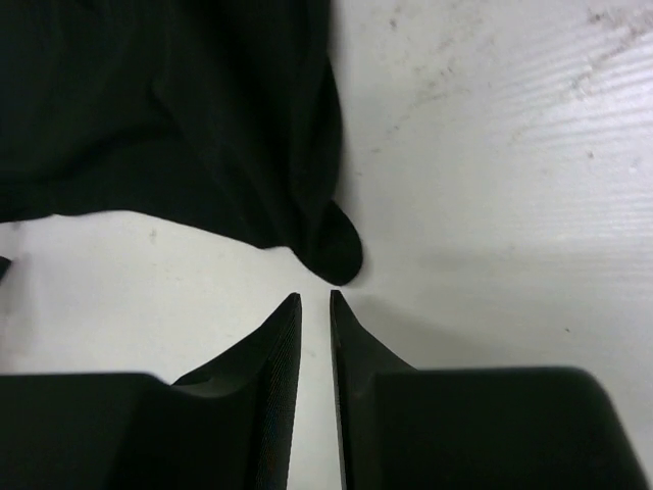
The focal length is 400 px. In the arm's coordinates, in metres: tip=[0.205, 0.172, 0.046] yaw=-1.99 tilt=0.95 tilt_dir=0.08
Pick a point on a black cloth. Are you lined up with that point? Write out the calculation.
Black cloth: at (182, 111)
Spot straight below the gripper: (358, 287)
Offset right in the image ≈ -0.084 m
Offset up in the image ≈ 0.084 m
Image right, in the arm's axes = (cos(yaw), sin(yaw)) = (cos(-1.99), sin(-1.99)) = (-0.407, -0.913)
Image up, in the arm's axes = (-sin(yaw), cos(yaw)) = (0.913, -0.407)
Move = offset right × image right + offset up × image up = -0.084 × (-0.407, -0.913) + 0.084 × (0.913, -0.407) = (0.111, 0.043) m
Target = tip + move = (0.205, 0.172) + (0.111, 0.043) = (0.316, 0.215) m
Distance to move = √(0.111² + 0.043²) = 0.119 m
Lined up (within 0.02 m)? 0.119 ≥ 0.02, so no
